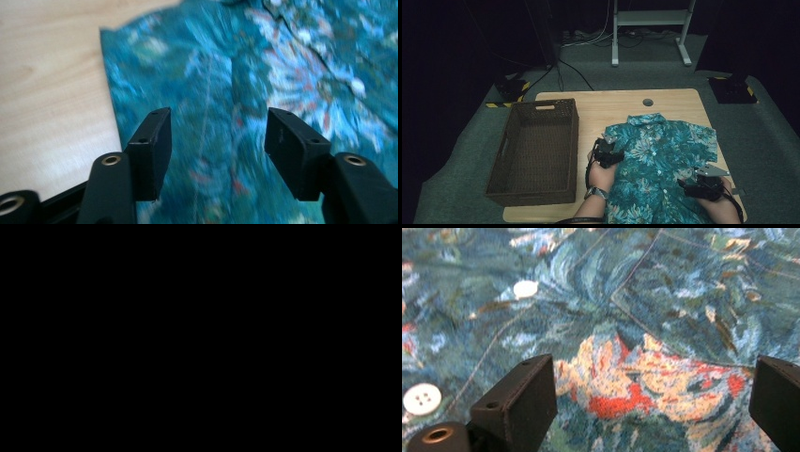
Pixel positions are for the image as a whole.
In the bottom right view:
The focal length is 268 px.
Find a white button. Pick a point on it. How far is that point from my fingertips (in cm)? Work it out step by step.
Where the fingertips would meet: pixel (650, 366), depth ≈ 11.2 cm
White button: pixel (422, 399), depth ≈ 12.1 cm
Ahead = object depth - fingertip depth = 12.1 - 11.2 = 0.9 cm
Right of the fingertips ≈ -10.3 cm
Down from the fingertips ≈ 1.6 cm
Total distance = √(ahead² + right² + down²) = √(0.9² + (-10.3)² + 1.6²) = 10.5 cm
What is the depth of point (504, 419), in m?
0.062
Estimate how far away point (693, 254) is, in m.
0.178
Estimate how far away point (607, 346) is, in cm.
13.9
